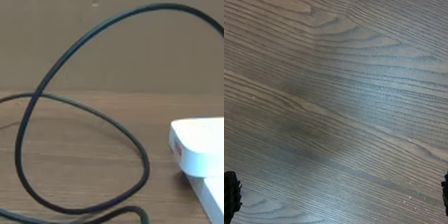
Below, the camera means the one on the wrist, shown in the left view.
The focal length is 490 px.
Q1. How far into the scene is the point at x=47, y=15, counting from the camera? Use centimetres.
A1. 58.5 cm.

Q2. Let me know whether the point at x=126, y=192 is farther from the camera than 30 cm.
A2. Yes.

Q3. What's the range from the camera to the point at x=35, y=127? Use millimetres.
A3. 533 mm.

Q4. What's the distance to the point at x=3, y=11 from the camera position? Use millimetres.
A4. 579 mm.

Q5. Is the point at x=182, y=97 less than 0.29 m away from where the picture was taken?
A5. No.

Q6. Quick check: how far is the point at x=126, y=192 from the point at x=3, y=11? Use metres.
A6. 0.278 m.

